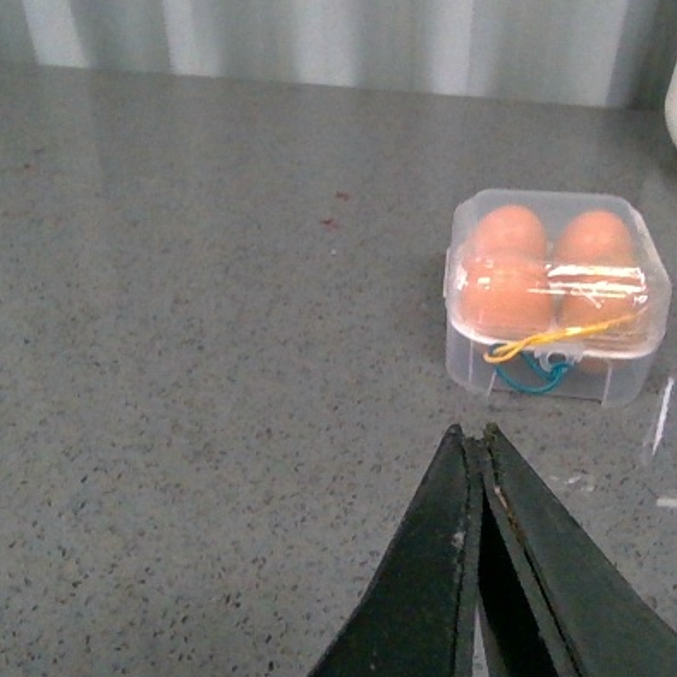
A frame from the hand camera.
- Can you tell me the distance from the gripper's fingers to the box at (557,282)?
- 217 millimetres
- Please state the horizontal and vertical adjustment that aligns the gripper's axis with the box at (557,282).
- right 62 millimetres; down 75 millimetres
